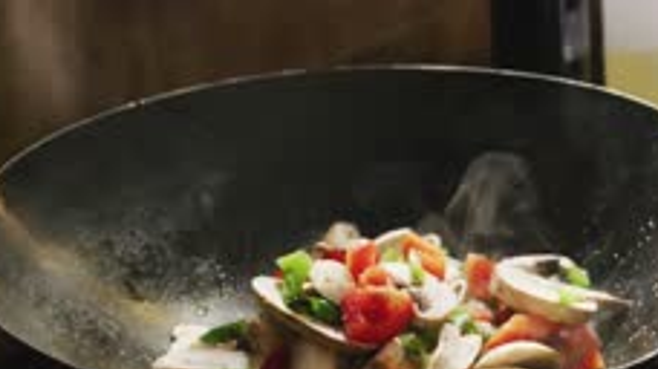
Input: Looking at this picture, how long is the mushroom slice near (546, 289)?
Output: About 5.5 cm.
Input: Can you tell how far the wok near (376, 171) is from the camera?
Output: About 84.0 cm.
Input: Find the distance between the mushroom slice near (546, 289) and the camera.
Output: Depth: 73.2 cm.
